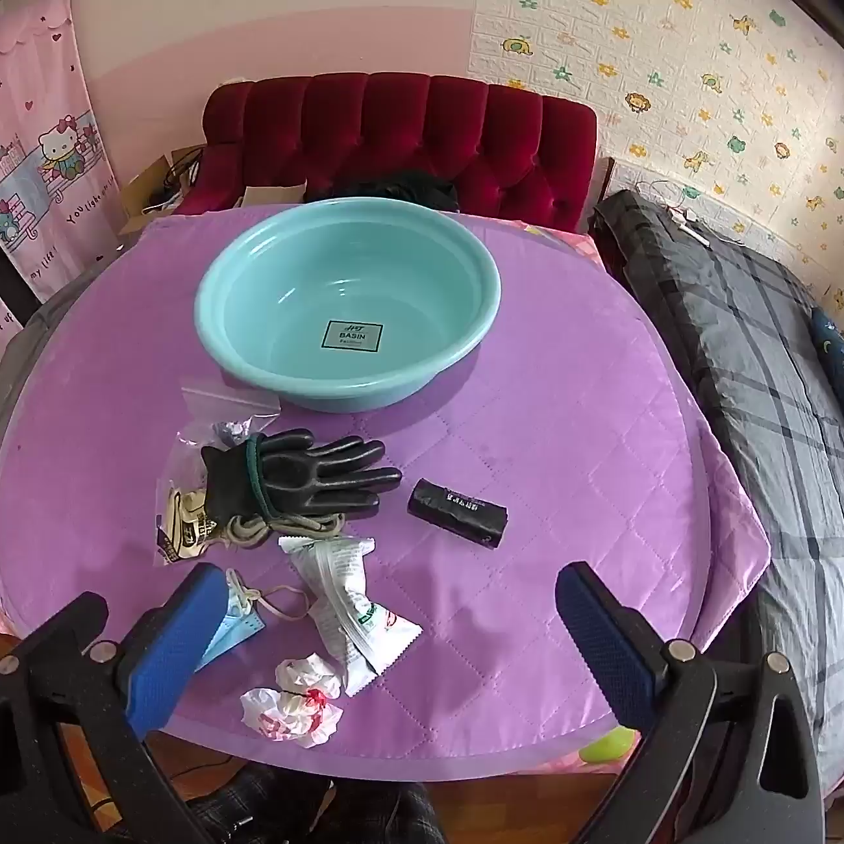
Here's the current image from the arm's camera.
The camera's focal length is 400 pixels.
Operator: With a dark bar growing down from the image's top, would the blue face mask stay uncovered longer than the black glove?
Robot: Yes
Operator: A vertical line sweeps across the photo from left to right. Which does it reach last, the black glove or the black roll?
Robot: The black roll
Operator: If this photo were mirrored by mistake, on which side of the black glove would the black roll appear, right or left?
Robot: Left
